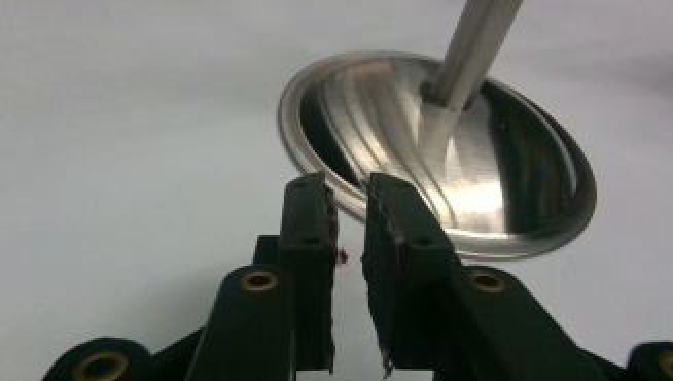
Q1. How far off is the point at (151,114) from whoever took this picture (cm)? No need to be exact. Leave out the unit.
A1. 19

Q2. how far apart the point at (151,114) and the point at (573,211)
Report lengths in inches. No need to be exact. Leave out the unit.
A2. 7

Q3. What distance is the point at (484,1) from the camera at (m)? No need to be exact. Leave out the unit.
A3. 0.17

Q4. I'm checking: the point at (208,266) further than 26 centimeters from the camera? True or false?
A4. false

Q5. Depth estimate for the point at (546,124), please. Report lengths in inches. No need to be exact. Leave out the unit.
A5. 9

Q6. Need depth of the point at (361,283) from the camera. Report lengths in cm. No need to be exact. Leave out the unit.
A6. 15

